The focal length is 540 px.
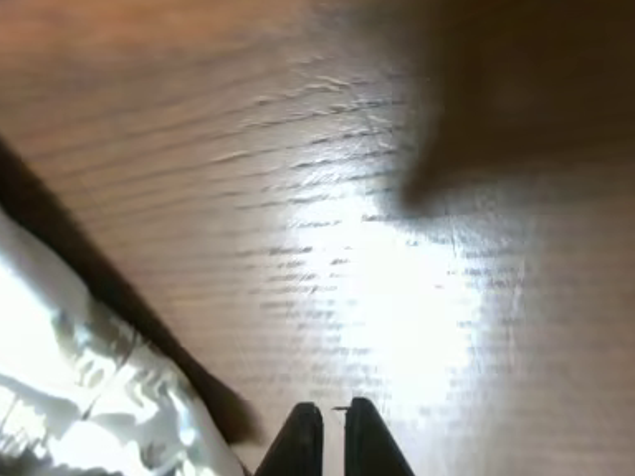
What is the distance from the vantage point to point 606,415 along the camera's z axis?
127mm

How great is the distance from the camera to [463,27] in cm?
9.2

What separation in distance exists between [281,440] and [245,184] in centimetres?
6.1

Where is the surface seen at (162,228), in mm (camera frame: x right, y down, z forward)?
(-38, -2, 133)

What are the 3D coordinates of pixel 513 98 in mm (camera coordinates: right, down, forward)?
(35, -25, 96)

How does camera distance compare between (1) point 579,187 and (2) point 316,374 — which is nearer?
(1) point 579,187

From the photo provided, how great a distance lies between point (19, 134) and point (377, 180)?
87 millimetres

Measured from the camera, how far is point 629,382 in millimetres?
120

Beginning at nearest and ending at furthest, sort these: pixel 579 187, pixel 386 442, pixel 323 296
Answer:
pixel 386 442
pixel 579 187
pixel 323 296

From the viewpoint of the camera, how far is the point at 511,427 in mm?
136

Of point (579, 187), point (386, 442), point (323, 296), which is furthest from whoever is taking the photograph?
point (323, 296)

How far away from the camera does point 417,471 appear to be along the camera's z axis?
0.509 feet

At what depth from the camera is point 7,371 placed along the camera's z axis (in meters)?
0.16

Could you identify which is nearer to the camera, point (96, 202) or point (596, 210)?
point (596, 210)

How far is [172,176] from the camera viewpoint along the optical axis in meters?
0.12

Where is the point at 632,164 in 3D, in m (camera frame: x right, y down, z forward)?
(0.058, -0.013, 0.096)

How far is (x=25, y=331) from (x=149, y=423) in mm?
43

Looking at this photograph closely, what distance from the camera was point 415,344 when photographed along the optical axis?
13.1 cm

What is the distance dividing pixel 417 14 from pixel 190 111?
0.166 feet

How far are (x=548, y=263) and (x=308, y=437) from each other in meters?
0.06

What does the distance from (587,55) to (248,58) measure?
0.06 metres

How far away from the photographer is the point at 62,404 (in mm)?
159

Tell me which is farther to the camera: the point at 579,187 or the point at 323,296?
the point at 323,296
